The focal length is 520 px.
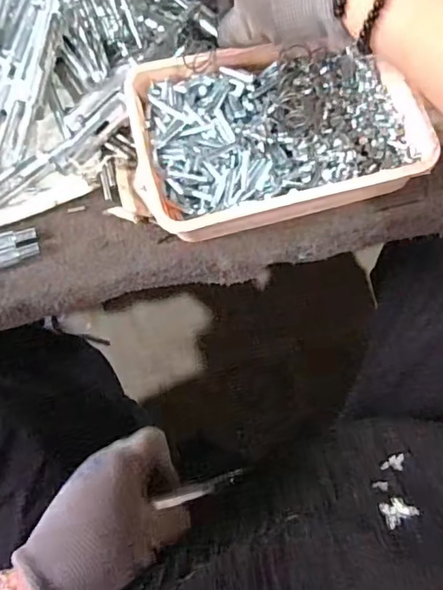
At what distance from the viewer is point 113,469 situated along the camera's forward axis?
0.360m

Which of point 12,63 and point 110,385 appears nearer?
point 12,63

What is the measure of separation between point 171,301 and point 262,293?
0.174 meters

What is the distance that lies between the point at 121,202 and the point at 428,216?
0.772 ft

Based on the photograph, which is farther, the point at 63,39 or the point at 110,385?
the point at 110,385

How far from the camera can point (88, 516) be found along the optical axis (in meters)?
0.337

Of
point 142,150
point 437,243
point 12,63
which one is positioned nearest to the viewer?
point 142,150

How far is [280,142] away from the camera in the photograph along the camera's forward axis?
370mm

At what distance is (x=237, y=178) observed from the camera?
362mm

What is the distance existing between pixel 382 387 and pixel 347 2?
372 mm

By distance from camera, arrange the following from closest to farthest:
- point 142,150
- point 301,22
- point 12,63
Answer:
point 301,22
point 142,150
point 12,63

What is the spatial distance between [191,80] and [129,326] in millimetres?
613

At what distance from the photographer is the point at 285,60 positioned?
0.393m

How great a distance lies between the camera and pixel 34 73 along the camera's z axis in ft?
1.290

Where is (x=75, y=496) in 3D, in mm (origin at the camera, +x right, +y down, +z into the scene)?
(-96, 131, 354)

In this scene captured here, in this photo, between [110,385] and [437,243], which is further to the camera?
[110,385]

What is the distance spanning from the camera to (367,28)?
0.905 ft

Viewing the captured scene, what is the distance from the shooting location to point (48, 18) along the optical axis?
0.388 meters

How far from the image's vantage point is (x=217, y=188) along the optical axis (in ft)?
1.181

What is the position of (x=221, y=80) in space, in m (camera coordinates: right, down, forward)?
(0.000, -0.163, 0.386)

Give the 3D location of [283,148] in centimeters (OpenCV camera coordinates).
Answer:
(4.5, -10.6, 37.0)

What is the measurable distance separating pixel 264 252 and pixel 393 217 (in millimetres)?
103

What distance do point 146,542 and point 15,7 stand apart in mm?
411
